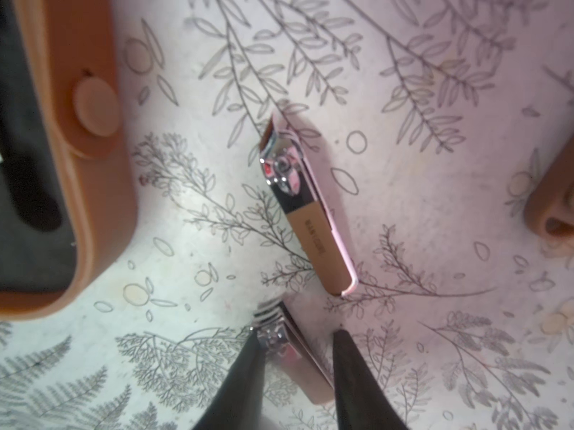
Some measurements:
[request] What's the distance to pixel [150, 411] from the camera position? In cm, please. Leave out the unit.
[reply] 11.4
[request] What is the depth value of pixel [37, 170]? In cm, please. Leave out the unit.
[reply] 6.8
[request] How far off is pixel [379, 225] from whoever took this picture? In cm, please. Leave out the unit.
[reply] 8.0
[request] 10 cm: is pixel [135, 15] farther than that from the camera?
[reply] No.
